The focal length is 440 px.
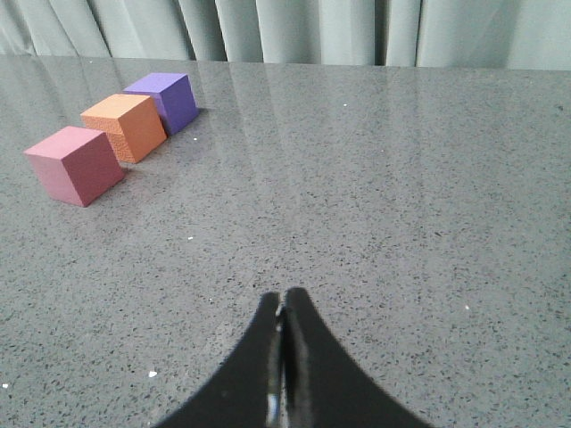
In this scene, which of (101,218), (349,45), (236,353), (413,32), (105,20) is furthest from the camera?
(105,20)

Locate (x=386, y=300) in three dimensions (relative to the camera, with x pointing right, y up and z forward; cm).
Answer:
(7.3, -6.9, 31.0)

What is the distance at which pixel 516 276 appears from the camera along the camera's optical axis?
0.31 metres

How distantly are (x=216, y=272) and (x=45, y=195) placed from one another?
0.26m

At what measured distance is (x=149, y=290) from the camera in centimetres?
35.2

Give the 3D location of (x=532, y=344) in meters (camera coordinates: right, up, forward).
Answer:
(0.151, -0.086, 0.269)

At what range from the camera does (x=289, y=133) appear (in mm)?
536

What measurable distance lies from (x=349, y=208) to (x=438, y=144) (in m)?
0.14

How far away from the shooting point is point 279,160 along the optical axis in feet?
1.59

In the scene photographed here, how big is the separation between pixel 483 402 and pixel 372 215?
0.18 metres

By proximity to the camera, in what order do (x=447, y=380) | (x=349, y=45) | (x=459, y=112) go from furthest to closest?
(x=349, y=45) > (x=459, y=112) > (x=447, y=380)

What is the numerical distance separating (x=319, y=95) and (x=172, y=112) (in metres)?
0.20

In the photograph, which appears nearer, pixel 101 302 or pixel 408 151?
pixel 101 302

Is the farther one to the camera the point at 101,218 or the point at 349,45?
the point at 349,45

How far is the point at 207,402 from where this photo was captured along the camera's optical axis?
0.07 m

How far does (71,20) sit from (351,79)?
2.021ft

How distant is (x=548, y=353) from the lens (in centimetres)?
26.3

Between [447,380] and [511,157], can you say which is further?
[511,157]

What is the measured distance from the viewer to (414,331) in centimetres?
28.8

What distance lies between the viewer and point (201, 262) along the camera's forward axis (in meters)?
0.37

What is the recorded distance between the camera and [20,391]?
0.960ft

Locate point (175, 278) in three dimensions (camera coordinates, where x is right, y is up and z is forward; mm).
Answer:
(-87, -61, 358)

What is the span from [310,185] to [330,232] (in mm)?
77
